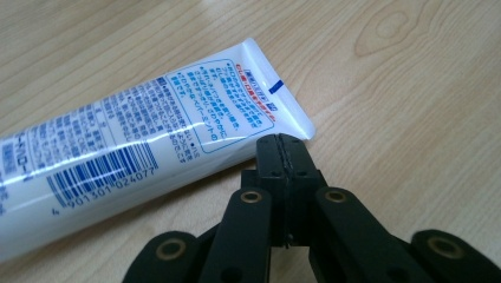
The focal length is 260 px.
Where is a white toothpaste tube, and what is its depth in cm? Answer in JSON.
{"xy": [95, 162], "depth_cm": 8.9}
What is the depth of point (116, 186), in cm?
9.2
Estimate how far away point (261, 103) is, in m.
0.105
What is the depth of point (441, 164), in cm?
11.4
